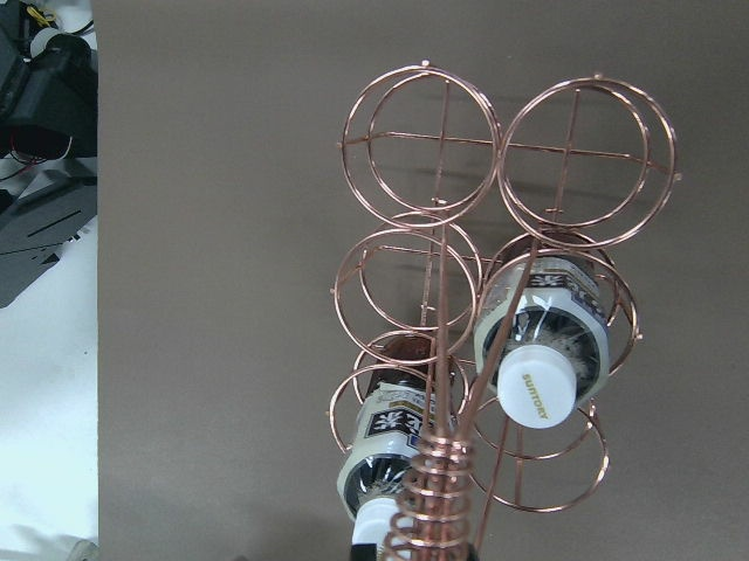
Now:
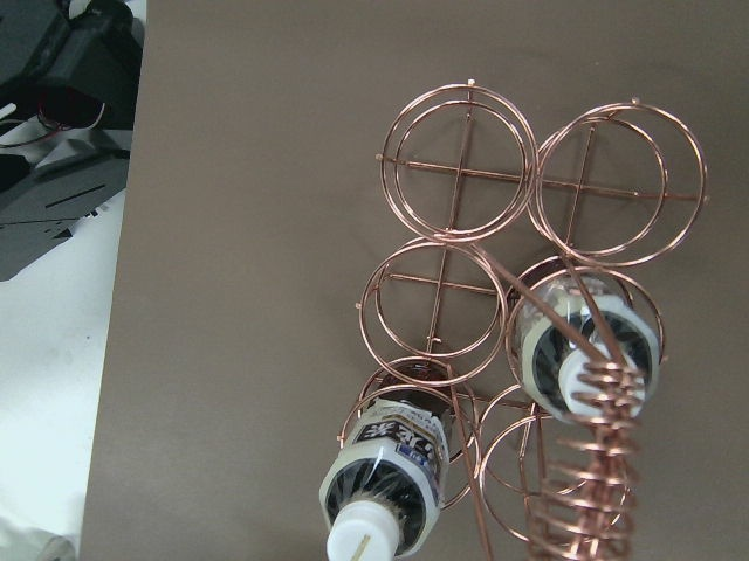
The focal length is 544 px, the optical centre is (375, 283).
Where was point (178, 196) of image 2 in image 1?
[147, 214]
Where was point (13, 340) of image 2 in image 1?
[18, 362]
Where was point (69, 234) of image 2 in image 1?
[57, 258]
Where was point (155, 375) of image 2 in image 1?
[146, 381]
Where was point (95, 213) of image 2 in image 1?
[77, 236]
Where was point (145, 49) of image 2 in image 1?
[101, 81]
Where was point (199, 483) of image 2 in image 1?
[198, 475]
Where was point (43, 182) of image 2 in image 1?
[21, 215]
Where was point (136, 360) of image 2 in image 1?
[127, 369]
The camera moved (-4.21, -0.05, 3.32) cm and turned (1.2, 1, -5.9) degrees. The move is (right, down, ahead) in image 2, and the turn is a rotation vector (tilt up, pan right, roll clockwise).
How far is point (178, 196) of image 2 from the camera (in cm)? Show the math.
In image 1: (147, 214)
Lens distortion: small
With the camera's turn undone = (147, 214) rotated by (-1.2, -1, 5.9) degrees = (144, 201)
Parallax in x = 144 − 178 = -34 px
Pixels from centre = 144 − 375 = -231 px
Depth = (focal length × move right − pixels from centre × move ahead) ÷ parallax = (544 × (-4.21) − (-231) × 3.32) ÷ (-34) = (-2290.24 − (-766.92)) ÷ (-34) = -1523.32 ÷ (-34) = 44.8 cm
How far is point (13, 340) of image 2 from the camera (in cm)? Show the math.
In image 1: (18, 362)
Lens distortion: small
With the camera's turn undone = (18, 362) rotated by (-1.2, -1, 5.9) degrees = (-4, 336)
Parallax in x = -4 − 13 = -17 px
Pixels from centre = -4 − 375 = -379 px
Depth = (focal length × move right − pixels from centre × move ahead) ÷ parallax = (544 × (-4.21) − (-379) × 3.32) ÷ (-17) = (-2290.24 − (-1258.28)) ÷ (-17) = -1031.96 ÷ (-17) = 60.7 cm
